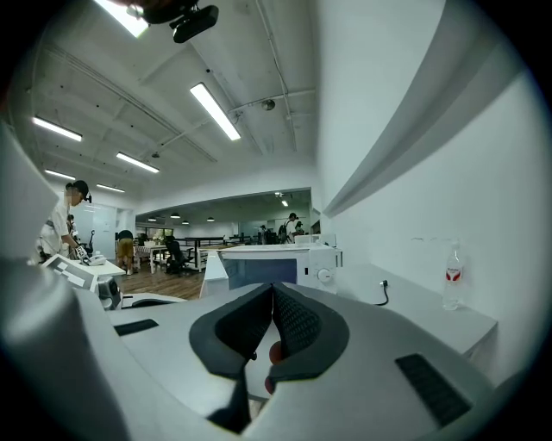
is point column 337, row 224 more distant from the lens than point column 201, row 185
No
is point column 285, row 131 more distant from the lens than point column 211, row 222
No
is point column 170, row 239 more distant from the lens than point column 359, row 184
Yes
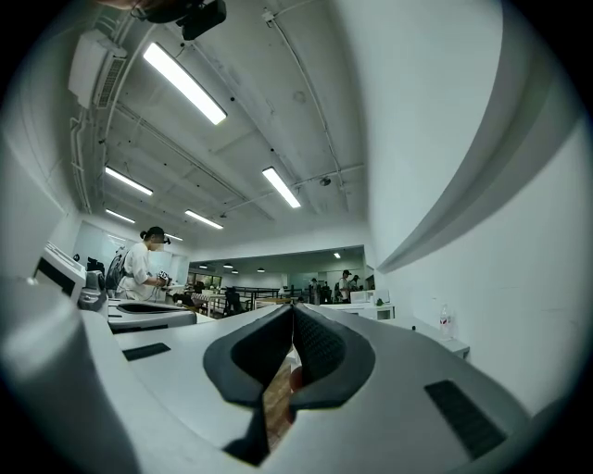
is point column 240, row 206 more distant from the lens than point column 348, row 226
Yes
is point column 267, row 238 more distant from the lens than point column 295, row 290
No
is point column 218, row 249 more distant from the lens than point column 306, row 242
Yes
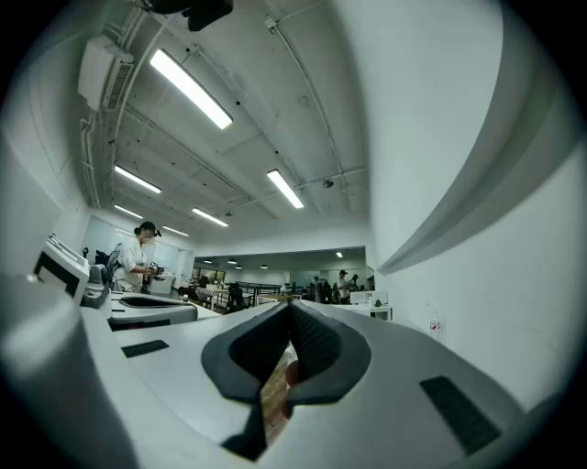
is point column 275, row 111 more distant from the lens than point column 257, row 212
No
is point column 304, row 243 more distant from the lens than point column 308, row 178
Yes
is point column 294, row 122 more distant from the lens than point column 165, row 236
No
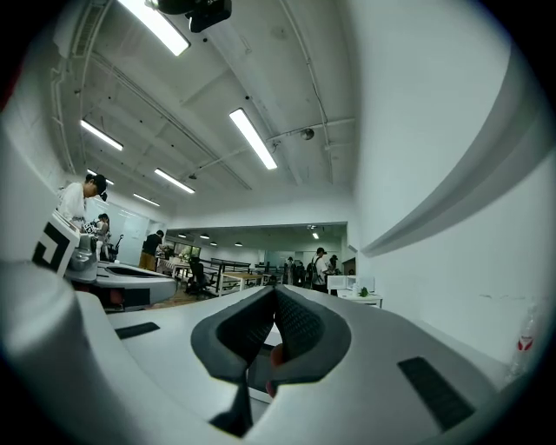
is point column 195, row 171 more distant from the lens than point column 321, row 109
Yes
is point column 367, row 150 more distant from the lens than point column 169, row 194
No
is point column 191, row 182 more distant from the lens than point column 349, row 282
Yes
